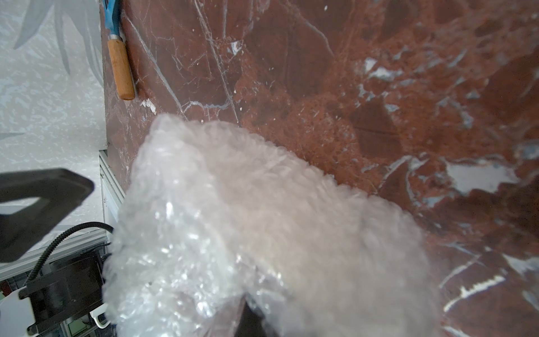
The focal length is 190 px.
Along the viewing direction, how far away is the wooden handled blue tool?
Roughly 28.3 centimeters

